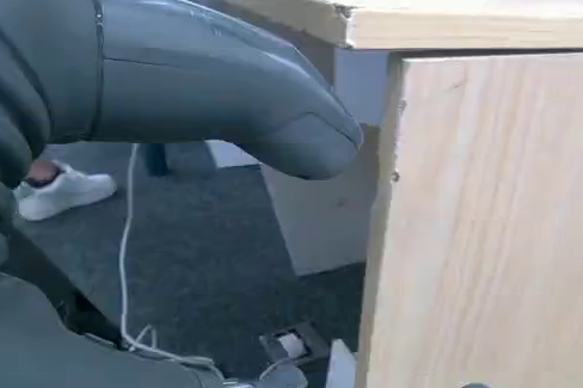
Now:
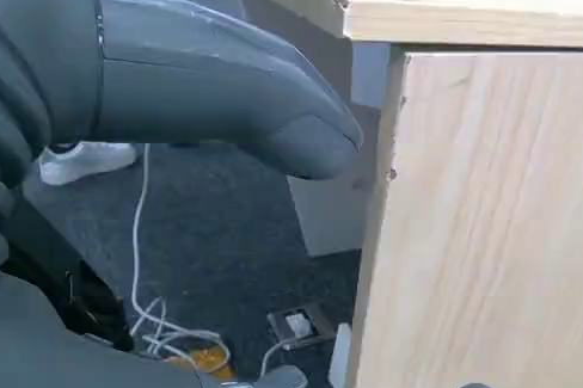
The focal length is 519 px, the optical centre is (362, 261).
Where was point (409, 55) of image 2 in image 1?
[407, 61]
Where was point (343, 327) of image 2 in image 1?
[337, 343]
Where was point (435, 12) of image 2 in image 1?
[430, 20]
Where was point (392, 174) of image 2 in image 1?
[395, 177]
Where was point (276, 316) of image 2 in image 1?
[268, 338]
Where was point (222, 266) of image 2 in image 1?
[211, 291]
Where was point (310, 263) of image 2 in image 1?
[298, 283]
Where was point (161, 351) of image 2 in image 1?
hidden
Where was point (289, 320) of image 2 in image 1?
[282, 341]
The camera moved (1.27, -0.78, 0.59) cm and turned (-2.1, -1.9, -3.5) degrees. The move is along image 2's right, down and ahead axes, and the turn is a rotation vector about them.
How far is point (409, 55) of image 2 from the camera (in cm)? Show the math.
Match in image 1: (407, 61)
Lens distortion: small
Corrected for the turn = (407, 61) rotated by (2.1, 1.9, 3.5) degrees = (438, 42)
Parallax in x = 438 − 409 = 29 px
Pixels from centre = 438 − 362 = 76 px
Depth = (focal length × move right − pixels from centre × move ahead) / parallax = (519 × 1.27 − 76 × 0.59) / 29 = (659.13 − 44.84) / 29 = 614.29 / 29 = 21.2 cm
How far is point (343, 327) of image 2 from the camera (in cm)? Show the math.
Match in image 1: (337, 343)
Lens distortion: small
Corrected for the turn = (337, 343) rotated by (2.1, 1.9, 3.5) degrees = (350, 322)
Parallax in x = 350 − 343 = 7 px, too small to triangulate
Estimated depth ≈ 90.4 cm
